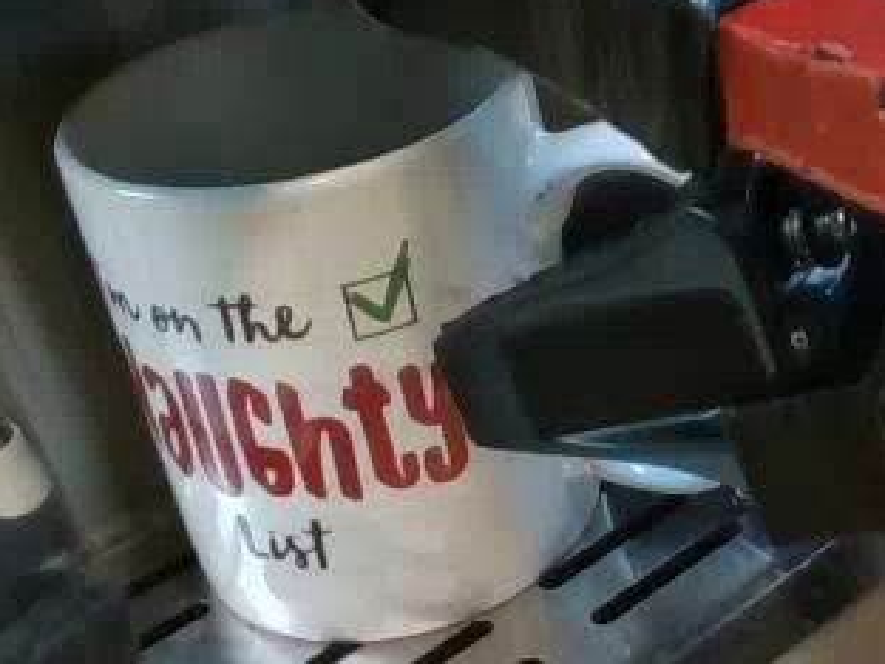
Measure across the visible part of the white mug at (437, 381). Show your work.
Actual span ≈ 11.4 cm
Edge pixels: (305, 11), (512, 591)
Span in the image = sqrt((512 - 305)^2 + (591 - 11)^2) = 616 px
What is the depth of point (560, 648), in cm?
30.8
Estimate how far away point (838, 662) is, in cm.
31.8
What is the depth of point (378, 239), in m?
0.274
